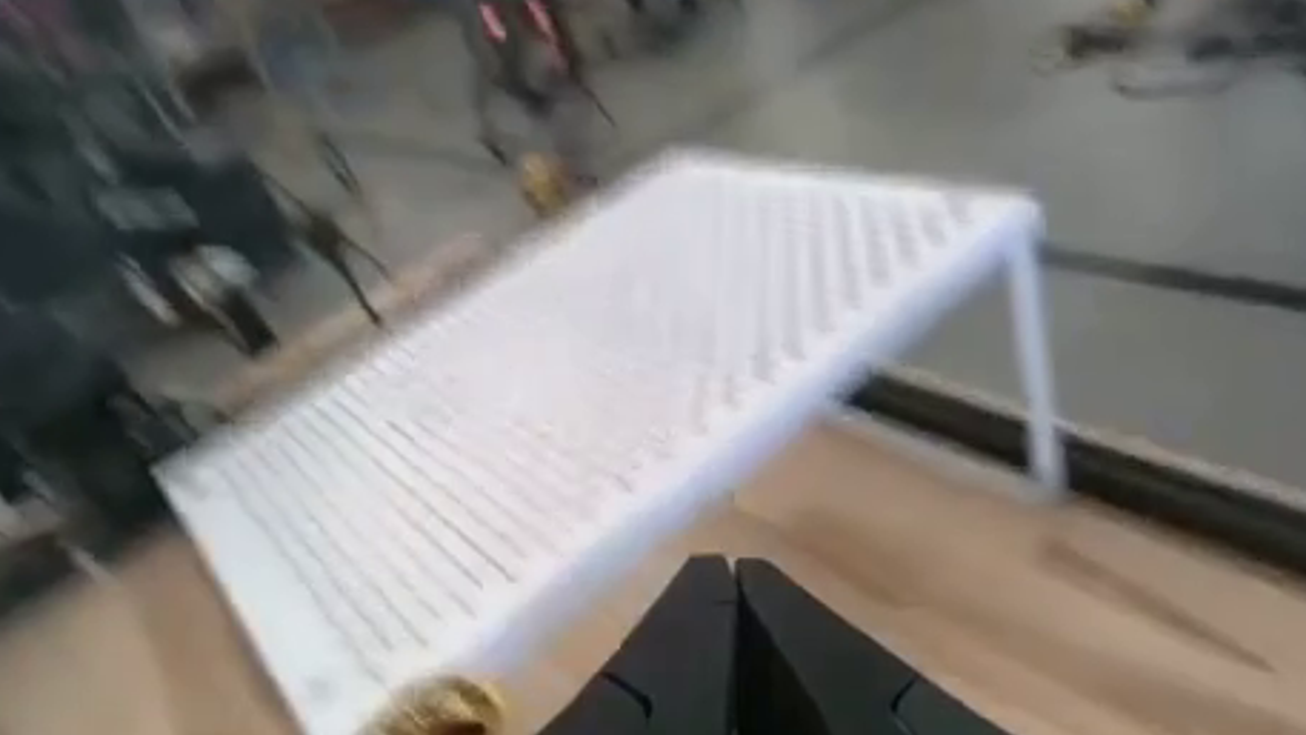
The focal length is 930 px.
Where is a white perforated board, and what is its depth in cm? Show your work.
Pixel: (644, 407)
Opposite edges: (220, 585), (1038, 245)
Size in pixels = √((1038 − 220)² + (585 − 245)²) = 886 px
Real size ≈ 33.5 cm
Distance from the camera = focal length × real size ÷ size in pixels = 930 × 33.5 ÷ 886 = 35.2 cm
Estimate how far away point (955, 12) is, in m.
3.835
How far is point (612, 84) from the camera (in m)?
4.679
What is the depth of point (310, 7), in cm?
422.8
